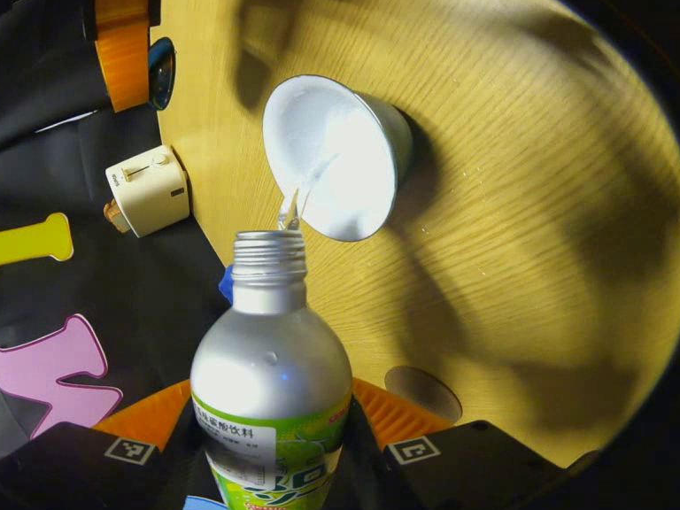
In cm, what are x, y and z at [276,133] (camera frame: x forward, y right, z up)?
(13.4, -3.0, 7.3)

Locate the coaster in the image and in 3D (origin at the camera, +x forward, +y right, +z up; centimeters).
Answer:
[423, 394], at (24.6, 9.3, -15.6)

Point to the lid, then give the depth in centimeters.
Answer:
[161,73], 11.7 centimeters

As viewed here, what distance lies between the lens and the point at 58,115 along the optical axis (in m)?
0.323

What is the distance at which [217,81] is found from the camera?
0.749 ft

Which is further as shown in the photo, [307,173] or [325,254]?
[325,254]

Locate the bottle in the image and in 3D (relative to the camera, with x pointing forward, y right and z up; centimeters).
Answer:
(272,388), at (7.4, -1.8, -4.6)

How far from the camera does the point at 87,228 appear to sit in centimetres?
46.7

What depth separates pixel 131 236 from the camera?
53.4cm

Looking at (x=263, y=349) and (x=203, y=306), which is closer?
(x=263, y=349)

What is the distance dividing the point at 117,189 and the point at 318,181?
0.513m

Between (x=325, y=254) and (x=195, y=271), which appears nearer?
(x=325, y=254)

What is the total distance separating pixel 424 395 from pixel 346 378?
20.4 cm

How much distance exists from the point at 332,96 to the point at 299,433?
0.458ft

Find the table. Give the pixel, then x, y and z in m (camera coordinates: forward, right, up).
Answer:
(504,193), at (0.108, 0.075, 0.029)

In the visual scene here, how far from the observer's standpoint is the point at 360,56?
11.2 centimetres

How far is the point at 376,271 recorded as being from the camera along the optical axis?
8.32 inches

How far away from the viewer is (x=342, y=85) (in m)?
0.085

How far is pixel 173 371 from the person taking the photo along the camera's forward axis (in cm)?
44.4

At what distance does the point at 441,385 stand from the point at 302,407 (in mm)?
193

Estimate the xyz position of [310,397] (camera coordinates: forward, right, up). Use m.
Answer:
(0.078, -0.007, -0.051)

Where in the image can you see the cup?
(336, 158)
